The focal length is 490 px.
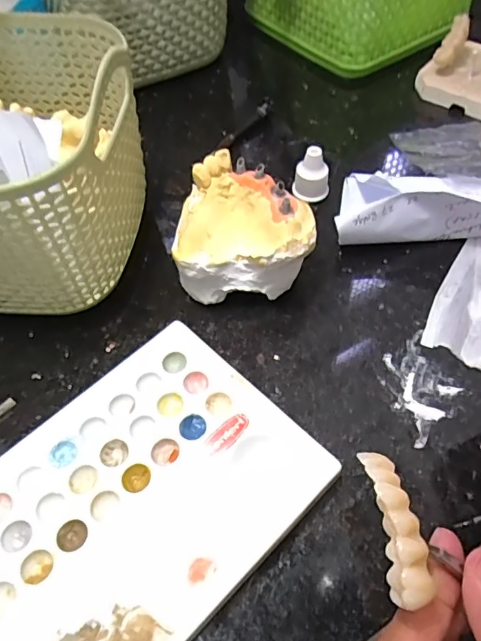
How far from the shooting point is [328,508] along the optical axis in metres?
0.18

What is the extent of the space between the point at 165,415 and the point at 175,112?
222mm

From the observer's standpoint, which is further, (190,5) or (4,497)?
(190,5)

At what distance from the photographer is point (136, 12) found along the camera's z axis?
0.30 meters

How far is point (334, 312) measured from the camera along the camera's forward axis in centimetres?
22.7

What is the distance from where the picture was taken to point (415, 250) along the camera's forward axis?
9.78 inches

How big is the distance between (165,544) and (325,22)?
32.7 centimetres

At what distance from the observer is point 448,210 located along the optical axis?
23.7cm

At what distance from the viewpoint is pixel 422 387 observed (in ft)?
0.67

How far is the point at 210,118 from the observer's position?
0.32 m

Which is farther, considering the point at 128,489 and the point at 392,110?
the point at 392,110

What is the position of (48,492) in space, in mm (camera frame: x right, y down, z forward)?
(-69, 62, 175)

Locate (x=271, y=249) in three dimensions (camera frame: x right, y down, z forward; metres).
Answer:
(0.013, -0.030, 0.205)

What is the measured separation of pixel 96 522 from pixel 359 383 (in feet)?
0.38

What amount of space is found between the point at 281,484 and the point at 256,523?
17 millimetres

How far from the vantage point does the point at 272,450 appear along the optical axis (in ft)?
0.59

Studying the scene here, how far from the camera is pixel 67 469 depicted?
0.18m

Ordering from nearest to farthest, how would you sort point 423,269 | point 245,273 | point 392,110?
point 245,273, point 423,269, point 392,110

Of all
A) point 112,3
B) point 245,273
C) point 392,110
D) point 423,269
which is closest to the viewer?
point 245,273

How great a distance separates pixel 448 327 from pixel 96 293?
0.16 m

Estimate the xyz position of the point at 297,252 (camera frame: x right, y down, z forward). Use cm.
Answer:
(2.4, -2.9, 20.6)

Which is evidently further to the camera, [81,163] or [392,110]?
[392,110]

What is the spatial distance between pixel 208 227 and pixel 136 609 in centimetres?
15.3
